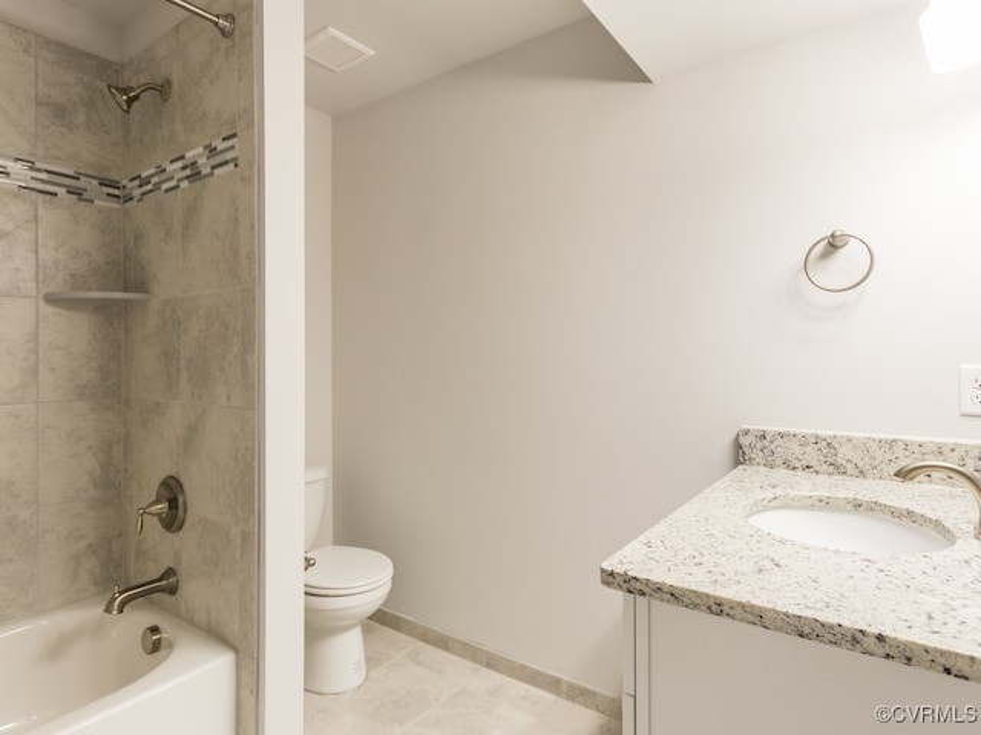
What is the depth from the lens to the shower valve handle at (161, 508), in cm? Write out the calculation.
Edges: (170, 474), (170, 533)
True size parallel to the image plane: about 16.1 cm
Size in pixels = 533 - 474 = 59 px
Focal length: about 550 px
Depth = focal length * true size / size in pixels = 550 * 16.1 / 59 = 150.1 cm
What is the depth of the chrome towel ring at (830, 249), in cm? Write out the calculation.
Edges: (801, 262), (876, 262)
True size parallel to the image plane: about 19.9 cm
Size in pixels = 876 - 801 = 75 px
Depth = focal length * true size / size in pixels = 550 * 19.9 / 75 = 145.9 cm
